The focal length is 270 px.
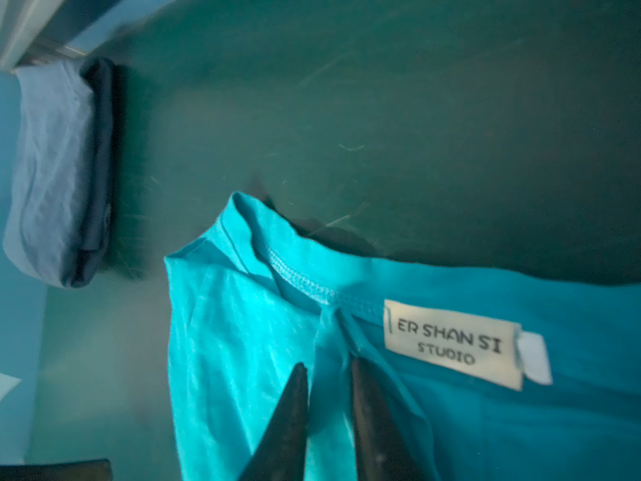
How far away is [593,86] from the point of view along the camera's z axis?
0.065 meters

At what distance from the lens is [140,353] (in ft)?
0.742

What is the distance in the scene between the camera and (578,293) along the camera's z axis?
65 millimetres

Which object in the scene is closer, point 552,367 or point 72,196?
point 552,367

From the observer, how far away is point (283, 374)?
0.115m

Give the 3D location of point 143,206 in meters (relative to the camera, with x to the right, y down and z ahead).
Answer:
(-0.150, -0.028, 0.230)

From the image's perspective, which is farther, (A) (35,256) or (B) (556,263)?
(A) (35,256)

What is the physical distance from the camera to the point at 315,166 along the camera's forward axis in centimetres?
11.8

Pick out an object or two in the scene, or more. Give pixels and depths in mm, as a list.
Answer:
- label (452, 344): 82 mm

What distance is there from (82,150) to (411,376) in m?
0.310

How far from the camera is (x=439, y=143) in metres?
0.087

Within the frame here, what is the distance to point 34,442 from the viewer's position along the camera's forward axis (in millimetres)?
483

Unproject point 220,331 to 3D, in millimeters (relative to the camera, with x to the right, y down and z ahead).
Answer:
(-49, 42, 136)

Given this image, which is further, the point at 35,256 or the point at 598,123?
the point at 35,256

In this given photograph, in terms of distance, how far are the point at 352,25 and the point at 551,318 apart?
0.118 meters

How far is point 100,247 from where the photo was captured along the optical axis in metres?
0.270

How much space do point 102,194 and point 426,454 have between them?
318 millimetres
